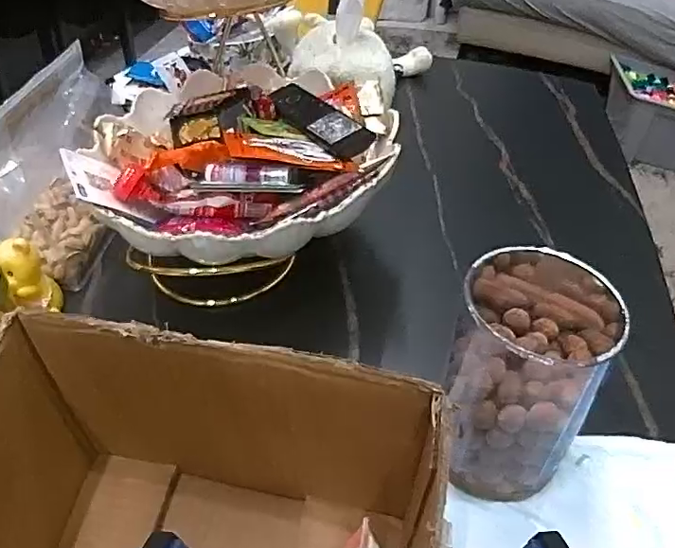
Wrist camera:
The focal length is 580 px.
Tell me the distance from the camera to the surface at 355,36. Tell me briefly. About 704 millimeters from the camera.
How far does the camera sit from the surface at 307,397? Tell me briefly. Somewhere near 275 millimeters.
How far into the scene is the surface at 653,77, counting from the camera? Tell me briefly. Its depth is about 1520 millimeters.
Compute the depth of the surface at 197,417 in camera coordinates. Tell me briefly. Around 313 millimeters.
